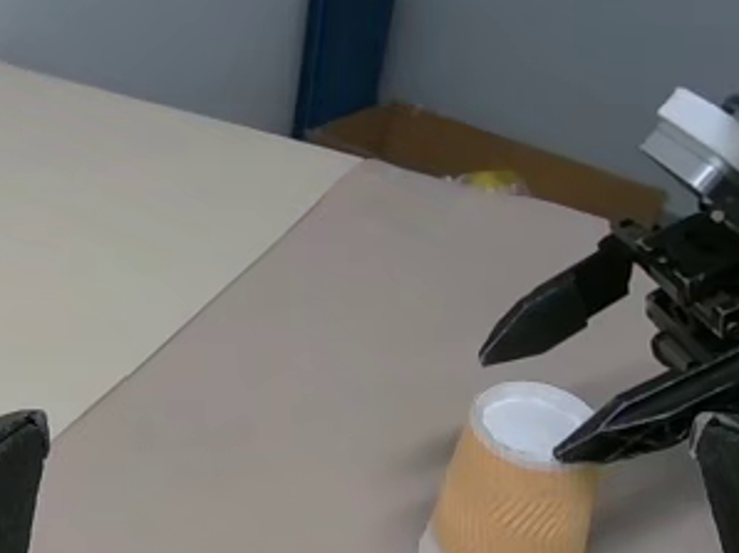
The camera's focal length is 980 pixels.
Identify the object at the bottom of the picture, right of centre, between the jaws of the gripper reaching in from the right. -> It is an upside-down paper cup.
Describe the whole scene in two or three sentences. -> A black robotic gripper reaches in from the right with its jaws open around an upside-down paper cup on a table. The table surface is split into a cream area and a pinkish-grey area. Behind it are a cardboard box, a blue post and a grey wall.
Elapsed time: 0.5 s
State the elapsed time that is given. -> The elapsed time is 0.5 s.
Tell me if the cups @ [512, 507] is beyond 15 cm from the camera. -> Yep
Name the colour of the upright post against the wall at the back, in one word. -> Blue
